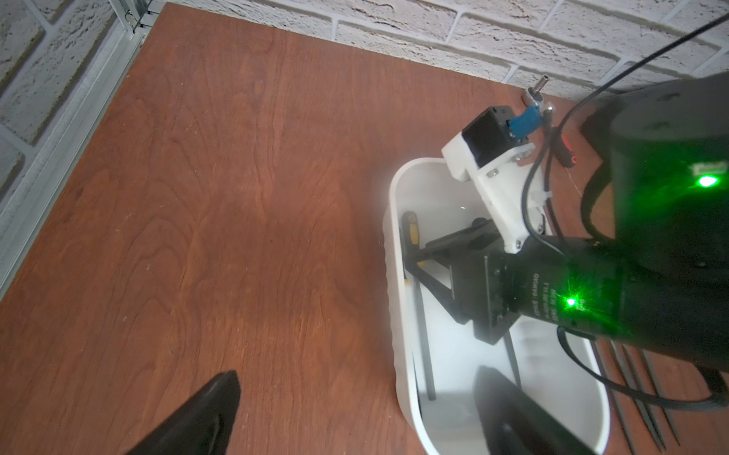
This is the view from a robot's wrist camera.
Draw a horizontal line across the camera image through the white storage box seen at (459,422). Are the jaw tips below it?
no

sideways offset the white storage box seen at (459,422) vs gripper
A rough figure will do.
4 in to the right

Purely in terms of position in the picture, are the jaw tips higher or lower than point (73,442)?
higher

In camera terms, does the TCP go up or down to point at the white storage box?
down

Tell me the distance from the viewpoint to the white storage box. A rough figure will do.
9 in

